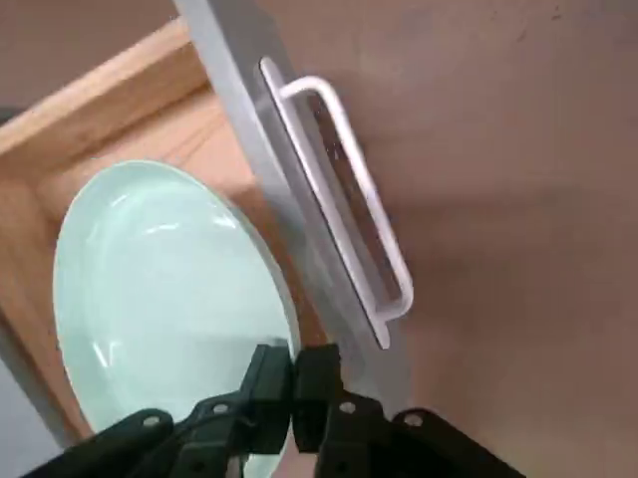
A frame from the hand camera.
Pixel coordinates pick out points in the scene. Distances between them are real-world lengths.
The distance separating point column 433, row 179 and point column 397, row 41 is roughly 17 centimetres.
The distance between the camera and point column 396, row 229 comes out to 50 centimetres.
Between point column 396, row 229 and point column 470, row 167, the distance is 12 centimetres.
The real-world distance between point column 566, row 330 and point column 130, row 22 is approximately 69 centimetres.
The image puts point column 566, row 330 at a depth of 49 centimetres.
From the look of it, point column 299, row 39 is 46 centimetres from the camera.
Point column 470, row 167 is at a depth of 46 centimetres.
